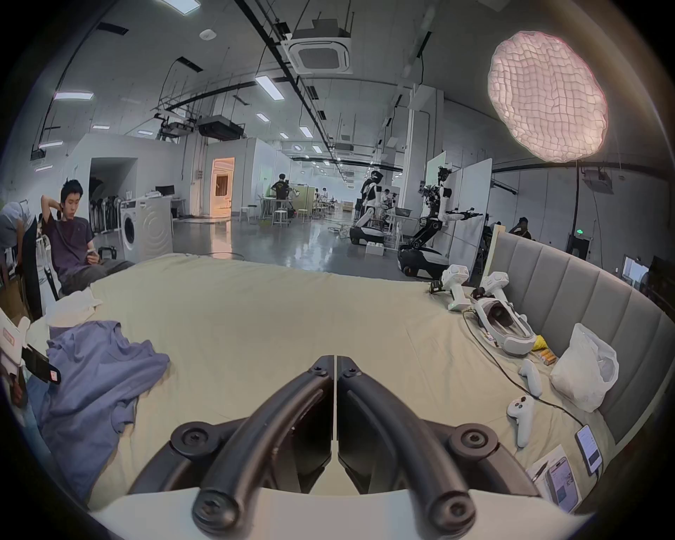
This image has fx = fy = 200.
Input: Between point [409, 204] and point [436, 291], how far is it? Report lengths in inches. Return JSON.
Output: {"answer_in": 199.5}
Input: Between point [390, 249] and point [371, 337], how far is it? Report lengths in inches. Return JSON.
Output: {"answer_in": 132.9}
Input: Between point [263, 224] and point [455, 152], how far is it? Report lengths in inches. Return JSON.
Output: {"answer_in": 259.5}
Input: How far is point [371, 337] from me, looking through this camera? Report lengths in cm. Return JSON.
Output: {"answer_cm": 53.1}
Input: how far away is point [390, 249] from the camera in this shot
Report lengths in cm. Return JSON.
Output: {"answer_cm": 372.7}
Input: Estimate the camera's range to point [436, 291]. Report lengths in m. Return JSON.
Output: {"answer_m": 0.865}
